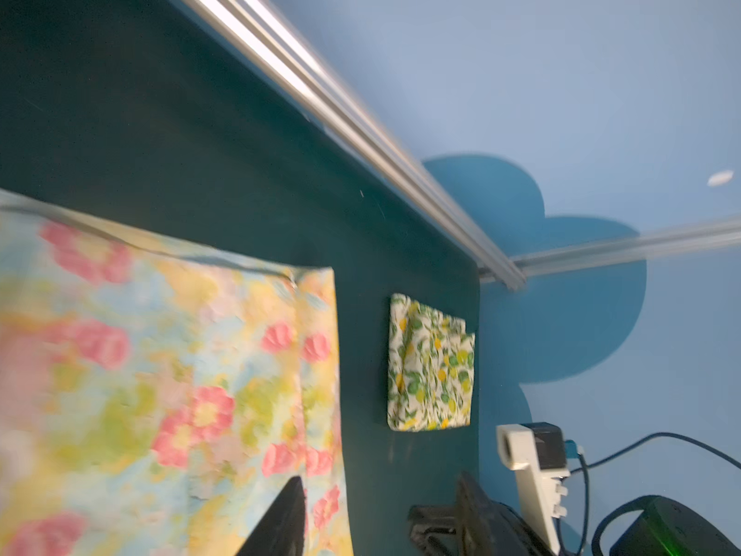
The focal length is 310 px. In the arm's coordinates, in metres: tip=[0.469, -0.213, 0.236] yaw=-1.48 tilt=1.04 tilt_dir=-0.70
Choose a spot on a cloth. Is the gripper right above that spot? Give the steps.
Cloth: at (429, 346)
Going straight down, the gripper lands at: (153, 415)
Offset right in the picture ≈ 0.335 m
Offset up in the picture ≈ 0.055 m
Picture right, in the arm's axes = (cos(yaw), sin(yaw)) = (cos(-1.48), sin(-1.48)) = (0.091, -0.996)
Picture up, in the arm's axes = (-sin(yaw), cos(yaw)) = (0.996, 0.091)
Move = offset right × picture right + offset up × picture up = 0.335 × (0.091, -0.996) + 0.055 × (0.996, 0.091) = (0.085, -0.329) m
Target = tip + move = (0.469, -0.213) + (0.085, -0.329) = (0.554, -0.542) m
Length of the move = √(0.085² + (-0.329)²) = 0.340 m
Lined up (within 0.02 m)? 0.340 ≥ 0.02, so no
